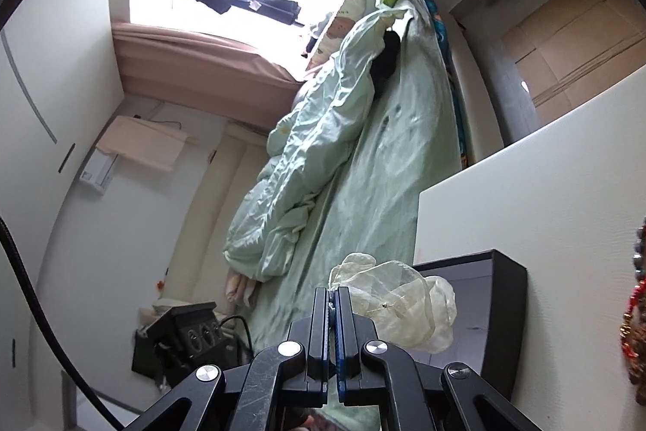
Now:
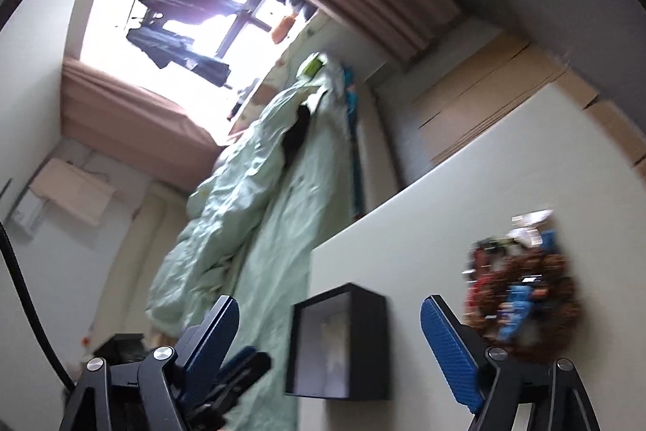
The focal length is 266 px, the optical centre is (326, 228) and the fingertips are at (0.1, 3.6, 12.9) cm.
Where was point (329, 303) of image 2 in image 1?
[460, 269]
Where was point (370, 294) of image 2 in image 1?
[513, 264]
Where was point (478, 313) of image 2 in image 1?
out of view
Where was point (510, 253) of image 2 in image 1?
out of view
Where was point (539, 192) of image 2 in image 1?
out of view
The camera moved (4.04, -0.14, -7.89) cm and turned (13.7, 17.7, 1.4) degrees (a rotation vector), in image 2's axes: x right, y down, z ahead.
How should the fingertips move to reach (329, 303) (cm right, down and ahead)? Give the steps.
In image 1: (460, 269)
Lens distortion: too large to triangulate
Depth by eye ≈ 28.1 cm
Right of the camera ≈ 0.3 cm
Down from the camera ≈ 8.1 cm
Offset = (right, down, depth) - fingertips = (0.3, 8.1, 28.1) - (0.1, 3.6, 12.9) = (0.2, 4.5, 15.2) cm
Between the fingers? no
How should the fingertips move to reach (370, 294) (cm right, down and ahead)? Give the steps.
In image 1: (513, 264)
Lens distortion: too large to triangulate
Depth by eye ≈ 25.6 cm
Right of the camera ≈ 4.4 cm
Down from the camera ≈ 6.5 cm
Offset = (right, down, depth) - fingertips = (4.4, 6.5, 25.6) - (0.1, 3.6, 12.9) = (4.3, 2.9, 12.7) cm
Between the fingers? no
